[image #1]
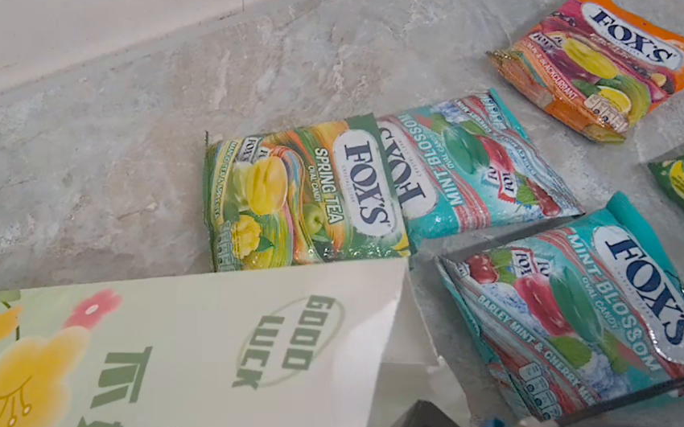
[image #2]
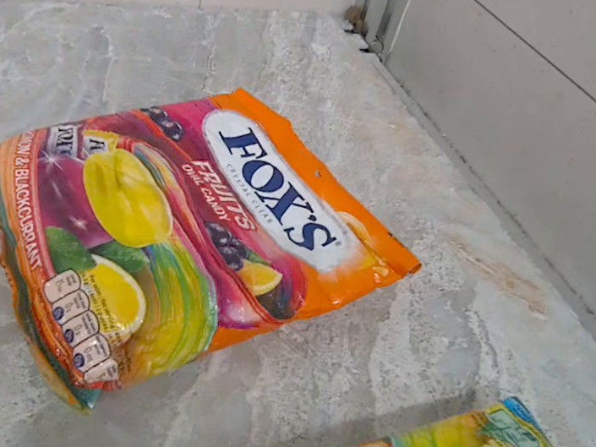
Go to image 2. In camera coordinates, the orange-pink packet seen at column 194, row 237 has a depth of 21.3 cm.
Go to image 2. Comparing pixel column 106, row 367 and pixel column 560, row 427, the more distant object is pixel column 560, row 427.
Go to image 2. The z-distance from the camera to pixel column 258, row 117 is 30.0 cm.
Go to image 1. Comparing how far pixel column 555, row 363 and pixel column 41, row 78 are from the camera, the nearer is pixel column 555, row 363.
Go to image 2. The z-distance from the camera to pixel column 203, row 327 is 19.7 cm.
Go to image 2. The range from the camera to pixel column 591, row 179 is 36.1 cm.
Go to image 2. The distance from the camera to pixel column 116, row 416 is 18.9 cm.
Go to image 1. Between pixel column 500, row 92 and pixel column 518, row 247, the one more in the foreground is pixel column 518, row 247.
